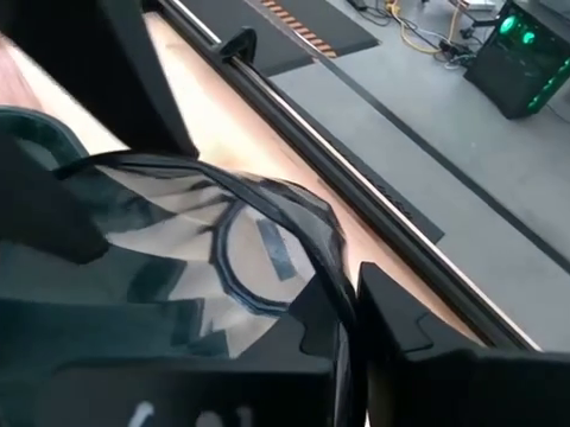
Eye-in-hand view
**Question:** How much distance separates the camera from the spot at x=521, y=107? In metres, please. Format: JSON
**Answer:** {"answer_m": 2.20}

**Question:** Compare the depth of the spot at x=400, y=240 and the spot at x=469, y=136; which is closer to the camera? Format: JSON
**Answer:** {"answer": "spot at x=400, y=240"}

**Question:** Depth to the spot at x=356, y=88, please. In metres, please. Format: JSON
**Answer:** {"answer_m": 2.12}

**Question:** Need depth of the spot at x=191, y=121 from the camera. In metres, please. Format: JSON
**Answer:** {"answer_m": 0.43}

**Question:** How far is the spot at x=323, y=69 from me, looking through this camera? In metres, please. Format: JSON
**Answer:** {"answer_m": 2.17}

